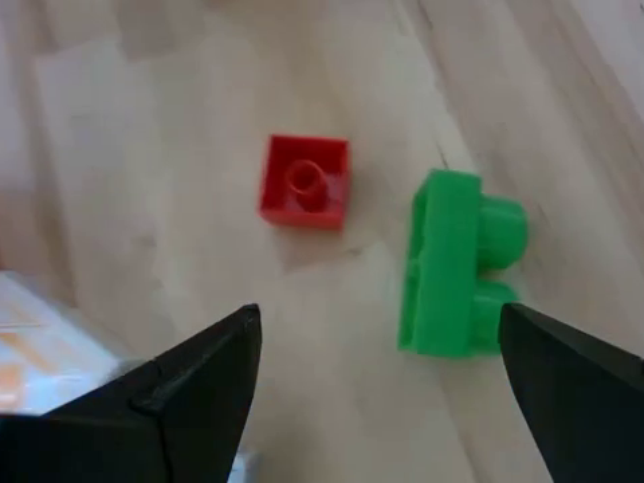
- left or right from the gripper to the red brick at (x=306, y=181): Left.
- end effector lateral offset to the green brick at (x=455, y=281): 2.6 centimetres right.
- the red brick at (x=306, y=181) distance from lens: 16.6 centimetres.
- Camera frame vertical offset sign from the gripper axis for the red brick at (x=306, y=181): Up.
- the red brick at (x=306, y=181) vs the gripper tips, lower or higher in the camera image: Higher.
